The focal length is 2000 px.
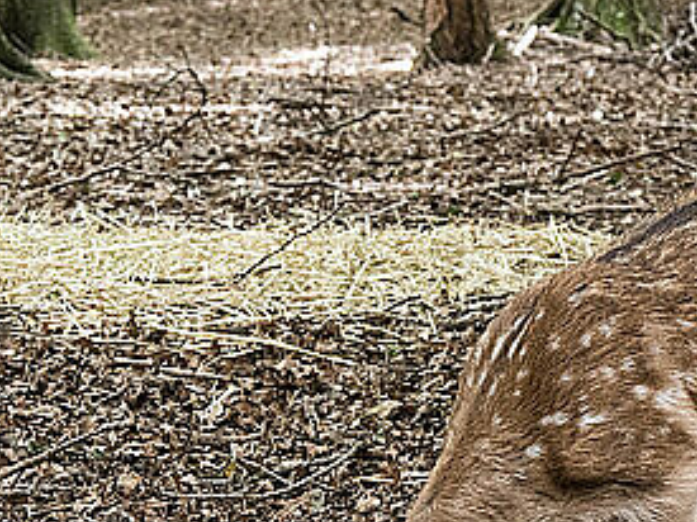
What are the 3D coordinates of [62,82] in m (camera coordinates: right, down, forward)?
(-2.10, -1.31, 15.10)

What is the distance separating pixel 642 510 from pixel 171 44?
52.0 feet

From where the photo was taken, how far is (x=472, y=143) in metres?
11.8

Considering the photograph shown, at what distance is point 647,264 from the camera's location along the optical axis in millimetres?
4643

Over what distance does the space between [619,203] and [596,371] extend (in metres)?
5.82

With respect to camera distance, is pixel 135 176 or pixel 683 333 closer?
pixel 683 333

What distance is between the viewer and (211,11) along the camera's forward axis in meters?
23.7

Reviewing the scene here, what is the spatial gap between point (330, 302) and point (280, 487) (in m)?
1.79

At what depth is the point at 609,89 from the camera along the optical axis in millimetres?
13814

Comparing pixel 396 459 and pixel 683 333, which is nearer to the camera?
pixel 683 333

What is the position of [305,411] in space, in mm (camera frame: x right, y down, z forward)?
(-156, 545, 7257)

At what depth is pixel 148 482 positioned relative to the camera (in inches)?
266

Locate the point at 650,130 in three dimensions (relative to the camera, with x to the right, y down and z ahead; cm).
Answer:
(182, -79, 1206)

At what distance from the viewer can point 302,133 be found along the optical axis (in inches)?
477

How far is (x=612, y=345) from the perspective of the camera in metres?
4.43

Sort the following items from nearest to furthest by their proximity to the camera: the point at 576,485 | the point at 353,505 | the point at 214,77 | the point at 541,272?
the point at 576,485 → the point at 353,505 → the point at 541,272 → the point at 214,77

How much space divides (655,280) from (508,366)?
1.32 ft

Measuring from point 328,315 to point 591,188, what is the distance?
2.72 meters

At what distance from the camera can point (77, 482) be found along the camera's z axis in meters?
6.79

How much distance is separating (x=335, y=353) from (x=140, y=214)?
100 inches

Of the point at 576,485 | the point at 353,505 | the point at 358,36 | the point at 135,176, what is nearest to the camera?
the point at 576,485

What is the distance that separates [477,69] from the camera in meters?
15.2

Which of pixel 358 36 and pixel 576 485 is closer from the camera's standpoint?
pixel 576 485
